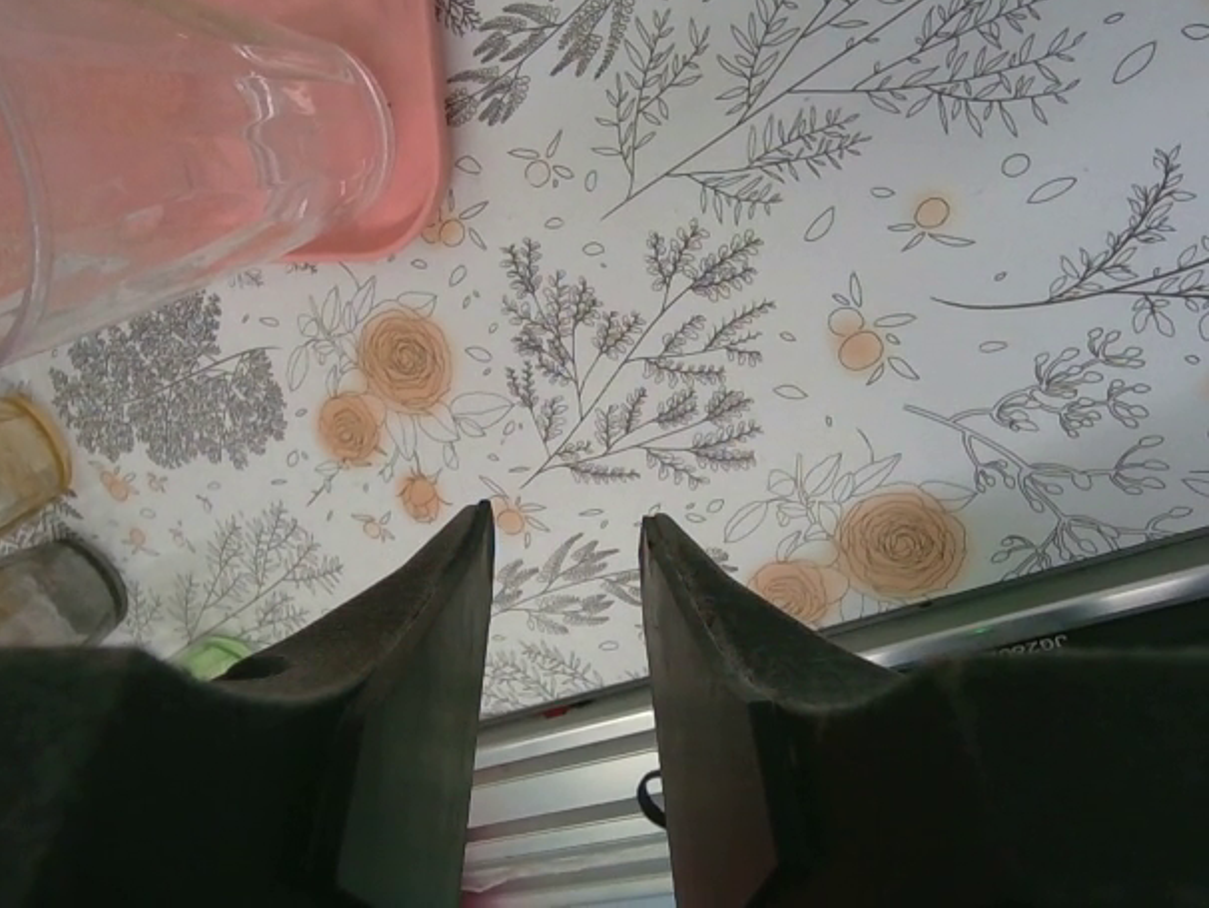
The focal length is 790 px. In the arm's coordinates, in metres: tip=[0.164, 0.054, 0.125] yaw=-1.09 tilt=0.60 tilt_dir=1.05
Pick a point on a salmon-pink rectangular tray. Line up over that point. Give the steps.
Salmon-pink rectangular tray: at (364, 0)
Going straight down, the gripper lands at: (698, 362)
Gap right in the picture ≈ -0.109 m
Gap up in the picture ≈ 0.107 m
Picture right, in the arm's axes = (cos(yaw), sin(yaw)) = (cos(-1.09), sin(-1.09)) = (0.462, -0.887)
Picture up, in the arm's axes = (-sin(yaw), cos(yaw)) = (0.887, 0.462)
Move = gap right × picture right + gap up × picture up = -0.109 × (0.462, -0.887) + 0.107 × (0.887, 0.462) = (0.045, 0.146) m
Target = tip + move = (0.164, 0.054) + (0.045, 0.146) = (0.209, 0.200) m
Distance to move = √(0.045² + 0.146²) = 0.153 m
Lined up before moving (within 0.02 m)? 0.153 ≥ 0.02, so no
